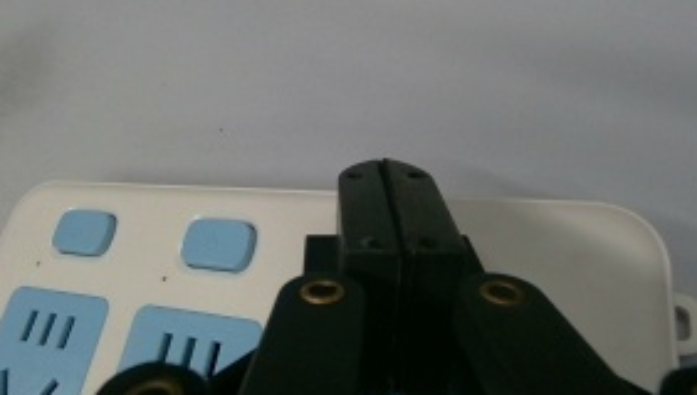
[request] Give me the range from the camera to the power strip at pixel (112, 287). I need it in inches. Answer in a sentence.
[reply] The range from the camera to the power strip at pixel (112, 287) is 5.1 in.
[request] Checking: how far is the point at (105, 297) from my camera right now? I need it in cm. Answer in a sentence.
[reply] The z-distance from the camera to the point at (105, 297) is 12.9 cm.
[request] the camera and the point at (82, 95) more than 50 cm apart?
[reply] No.
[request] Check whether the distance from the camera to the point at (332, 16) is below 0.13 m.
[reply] No.
